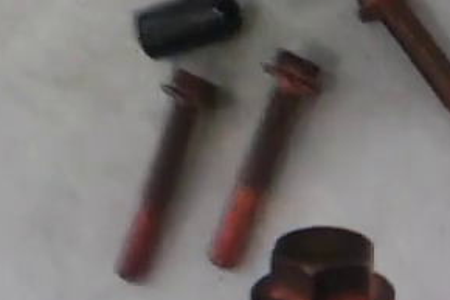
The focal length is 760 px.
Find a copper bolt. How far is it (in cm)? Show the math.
Location: (297, 76)
Edge pixels: (234, 268), (299, 57)
Span in pixels = sqrt((299 - 234)**2 + (268 - 57)**2) = 221 px
Actual span ~ 7.2 cm
Distance = focal length * actual span / span in pixels = 760 * 7.2 / 221 = 24.8 cm
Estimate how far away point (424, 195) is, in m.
0.237
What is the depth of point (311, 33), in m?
0.248
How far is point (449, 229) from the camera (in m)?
0.234
